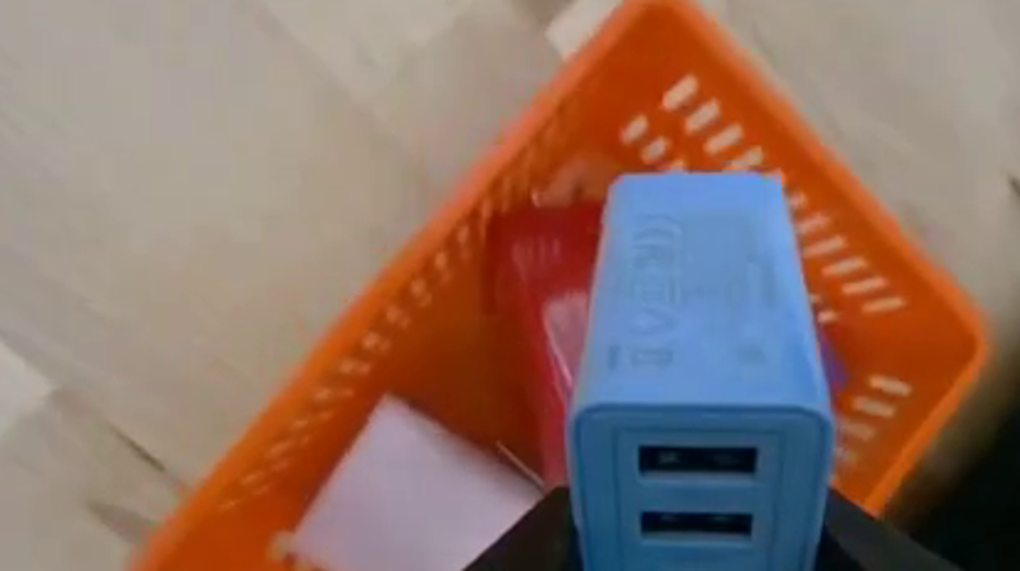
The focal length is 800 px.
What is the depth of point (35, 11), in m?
0.17
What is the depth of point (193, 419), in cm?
18.7
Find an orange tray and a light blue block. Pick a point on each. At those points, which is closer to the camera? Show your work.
Orange tray: at (659, 104), depth ≈ 17.3 cm
Light blue block: at (703, 402), depth ≈ 7.8 cm
Depths: 7.8 < 17.3
Closer: light blue block
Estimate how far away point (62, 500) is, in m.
0.18
